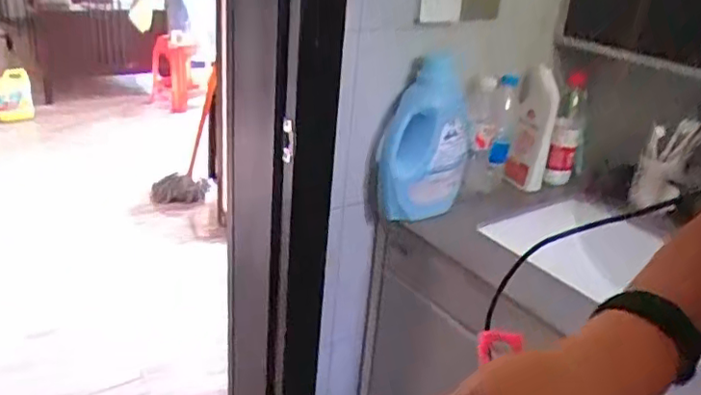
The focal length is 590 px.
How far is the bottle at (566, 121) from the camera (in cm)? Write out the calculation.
Edge pixels: (582, 71), (559, 185)
Real size: about 23.6 cm
Apparent size = sqrt((582 - 559)^2 + (185 - 71)^2) = 116 px
Distance = focal length * real size / apparent size = 590 * 23.6 / 116 = 120.0 cm
